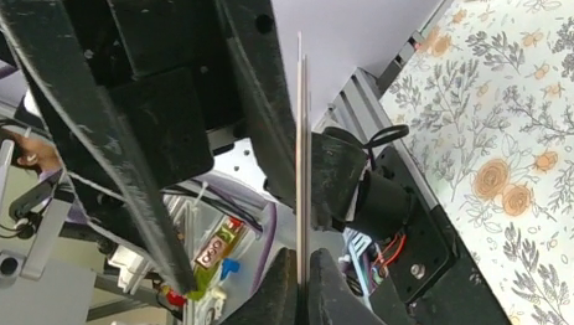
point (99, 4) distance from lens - 20.7 centimeters
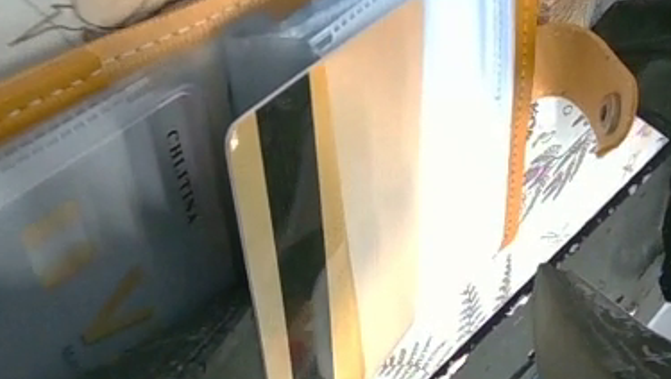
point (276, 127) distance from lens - 11.3 centimeters
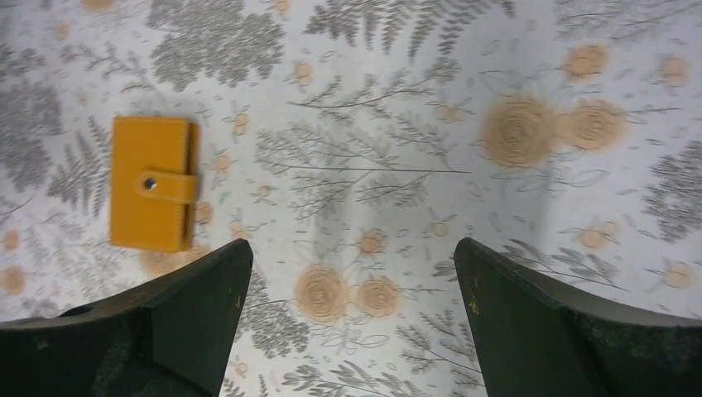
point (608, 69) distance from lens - 21.0 centimeters
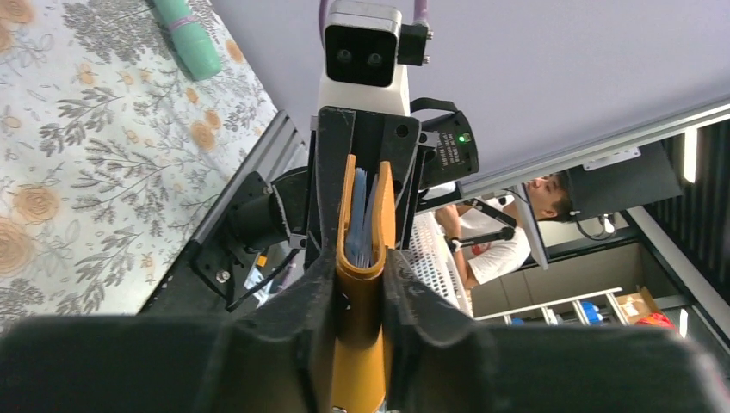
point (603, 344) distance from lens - 3.2 centimeters
